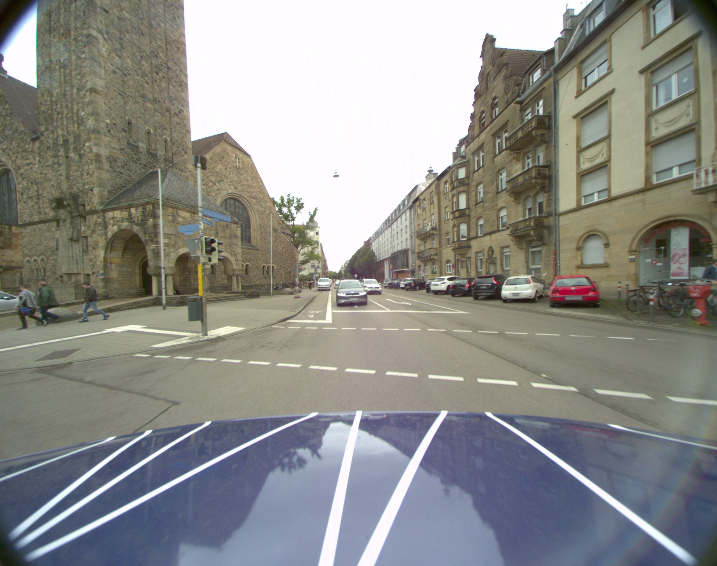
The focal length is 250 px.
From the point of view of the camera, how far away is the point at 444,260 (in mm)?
35723

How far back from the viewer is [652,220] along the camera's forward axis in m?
12.4

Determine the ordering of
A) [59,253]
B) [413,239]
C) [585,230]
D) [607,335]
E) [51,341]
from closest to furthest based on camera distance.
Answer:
[607,335], [51,341], [585,230], [59,253], [413,239]

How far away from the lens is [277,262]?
38.6 meters

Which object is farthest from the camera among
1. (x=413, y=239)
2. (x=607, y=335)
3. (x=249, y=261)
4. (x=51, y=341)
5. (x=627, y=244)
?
(x=413, y=239)

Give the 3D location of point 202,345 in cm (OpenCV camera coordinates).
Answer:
(-479, 181, 766)

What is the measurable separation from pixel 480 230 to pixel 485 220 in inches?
69.1

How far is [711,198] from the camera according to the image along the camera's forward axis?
9.95 metres

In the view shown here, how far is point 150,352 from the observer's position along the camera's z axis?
6949mm

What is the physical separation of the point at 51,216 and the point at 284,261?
25253 millimetres

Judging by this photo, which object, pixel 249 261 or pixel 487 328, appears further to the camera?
pixel 249 261

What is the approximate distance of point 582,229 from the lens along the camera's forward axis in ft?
52.1

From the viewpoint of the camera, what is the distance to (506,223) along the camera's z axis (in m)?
24.5

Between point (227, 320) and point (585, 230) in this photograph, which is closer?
point (227, 320)

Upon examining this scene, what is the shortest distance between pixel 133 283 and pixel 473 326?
23.6 meters

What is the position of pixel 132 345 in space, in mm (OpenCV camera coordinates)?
(-6895, 1813, 7652)

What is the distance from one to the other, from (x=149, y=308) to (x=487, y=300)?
71.3ft

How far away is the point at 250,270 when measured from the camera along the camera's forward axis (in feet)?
109

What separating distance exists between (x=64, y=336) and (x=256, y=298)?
12794mm

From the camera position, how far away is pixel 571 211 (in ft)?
54.2

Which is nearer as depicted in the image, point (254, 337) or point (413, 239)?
point (254, 337)

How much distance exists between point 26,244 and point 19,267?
1945 mm

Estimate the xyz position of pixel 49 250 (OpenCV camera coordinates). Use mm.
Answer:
(-24186, -2739, 19619)
